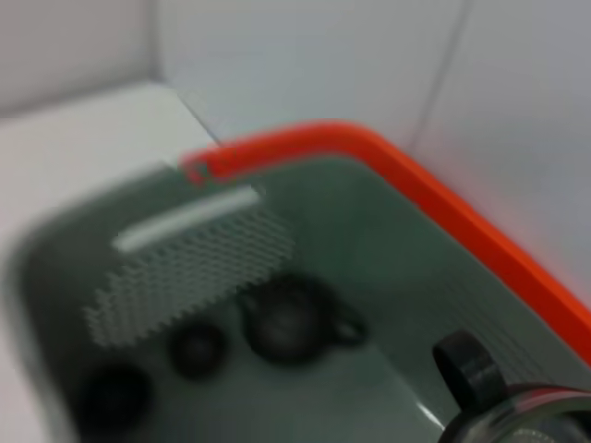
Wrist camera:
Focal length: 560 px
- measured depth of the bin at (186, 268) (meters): 0.41
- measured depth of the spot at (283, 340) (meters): 0.44
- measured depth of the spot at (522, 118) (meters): 0.32
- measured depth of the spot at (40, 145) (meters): 0.61
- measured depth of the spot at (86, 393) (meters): 0.42
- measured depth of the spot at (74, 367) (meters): 0.40
